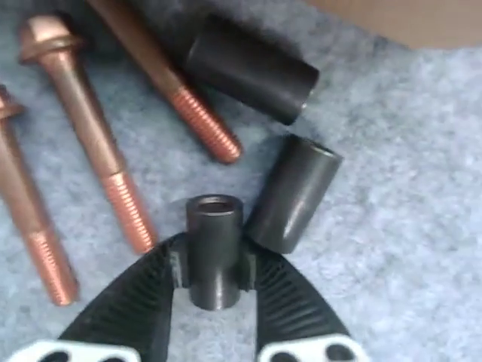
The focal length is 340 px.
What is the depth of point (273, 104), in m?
0.095
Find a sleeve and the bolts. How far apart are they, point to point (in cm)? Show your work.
Sleeve: pixel (215, 227), depth ≈ 10.2 cm
Bolts: pixel (79, 128), depth ≈ 10.3 cm
Gap in the image plane ≈ 5.1 cm
Depth gap = 10.3 − 10.2 = 0.1 cm
Straight-line distance = √(gap in the image plane² + depth gap²) = √(5.1² + 0.1²) = 5.1 cm
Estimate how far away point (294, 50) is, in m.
0.100
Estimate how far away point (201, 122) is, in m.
0.102
